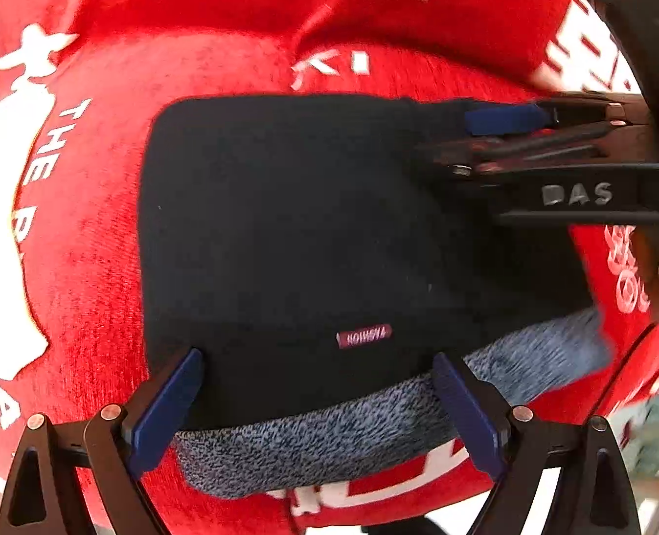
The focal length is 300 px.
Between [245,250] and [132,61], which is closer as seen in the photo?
[245,250]

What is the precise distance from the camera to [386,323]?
0.14 meters

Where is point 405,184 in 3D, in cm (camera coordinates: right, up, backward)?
(4.1, 4.5, -15.6)

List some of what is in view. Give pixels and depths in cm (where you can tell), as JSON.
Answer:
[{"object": "small maroon label", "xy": [364, 336], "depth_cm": 13.4}, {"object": "light floor", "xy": [465, 516]}, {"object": "black pants", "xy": [297, 226], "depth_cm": 14.4}]

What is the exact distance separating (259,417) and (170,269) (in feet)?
0.27

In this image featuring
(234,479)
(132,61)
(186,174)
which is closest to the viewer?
(234,479)

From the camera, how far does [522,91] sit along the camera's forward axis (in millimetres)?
317

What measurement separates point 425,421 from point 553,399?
0.538 ft

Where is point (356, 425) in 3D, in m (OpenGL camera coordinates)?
(0.013, -0.070, -0.120)

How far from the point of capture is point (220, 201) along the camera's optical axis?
0.15m

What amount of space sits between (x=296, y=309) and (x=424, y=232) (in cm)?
7.7

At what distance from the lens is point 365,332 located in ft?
0.44

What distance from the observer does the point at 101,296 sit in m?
0.15

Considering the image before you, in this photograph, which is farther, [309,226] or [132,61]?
[132,61]

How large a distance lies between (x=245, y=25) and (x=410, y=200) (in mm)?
276

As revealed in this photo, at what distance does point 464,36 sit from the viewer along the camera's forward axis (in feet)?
0.83

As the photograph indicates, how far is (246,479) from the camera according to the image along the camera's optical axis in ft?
0.36

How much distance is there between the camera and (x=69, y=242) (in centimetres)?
15.9
